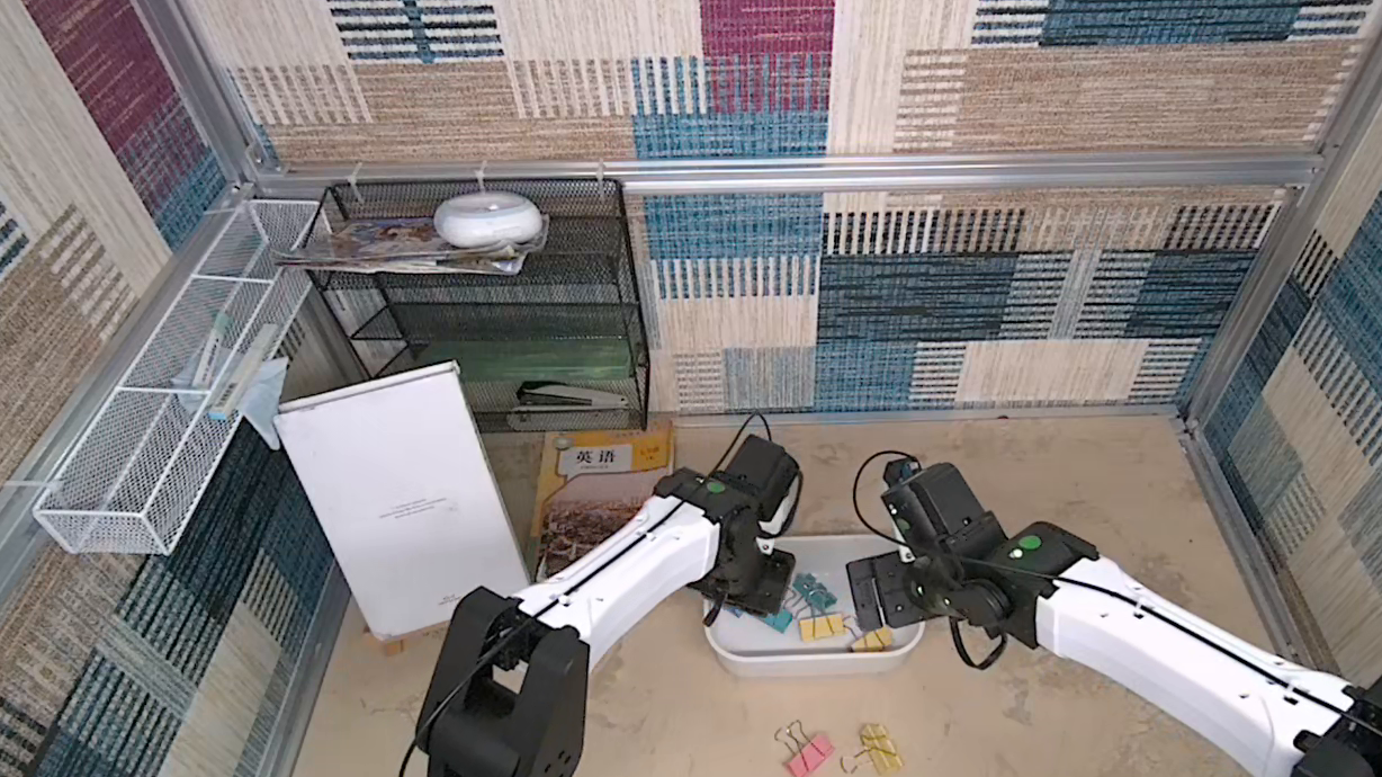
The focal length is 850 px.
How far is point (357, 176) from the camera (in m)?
0.936
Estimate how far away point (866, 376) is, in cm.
122.0
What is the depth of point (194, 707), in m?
0.859
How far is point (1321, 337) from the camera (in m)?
0.999
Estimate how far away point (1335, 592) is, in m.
0.991
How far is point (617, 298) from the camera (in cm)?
111.4
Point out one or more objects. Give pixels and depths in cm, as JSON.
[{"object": "black mesh shelf rack", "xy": [553, 345], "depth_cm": 111.5}, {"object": "white round device", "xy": [490, 221], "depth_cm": 88.1}, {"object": "black stapler", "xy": [539, 391], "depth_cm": 112.4}, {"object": "magazine on shelf", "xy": [414, 246], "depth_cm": 91.7}]
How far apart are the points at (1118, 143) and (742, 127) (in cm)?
42.2
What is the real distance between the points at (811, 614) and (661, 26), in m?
0.645
